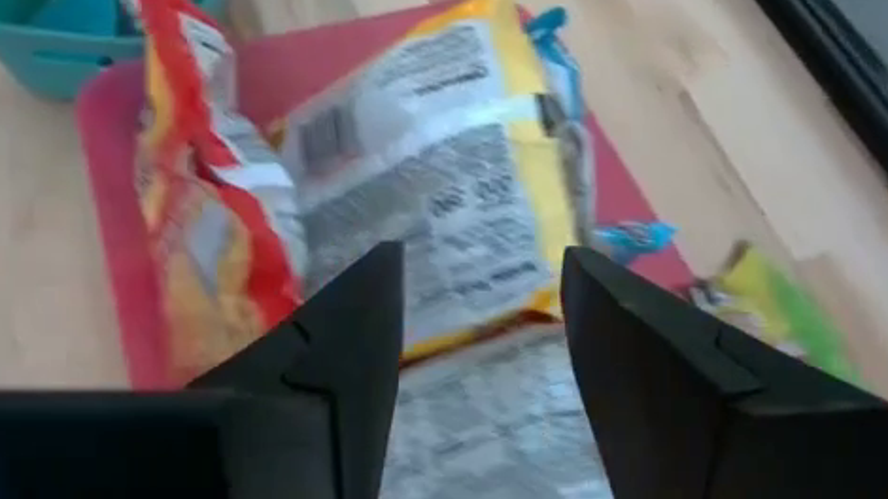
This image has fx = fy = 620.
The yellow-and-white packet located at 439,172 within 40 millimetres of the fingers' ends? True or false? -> False
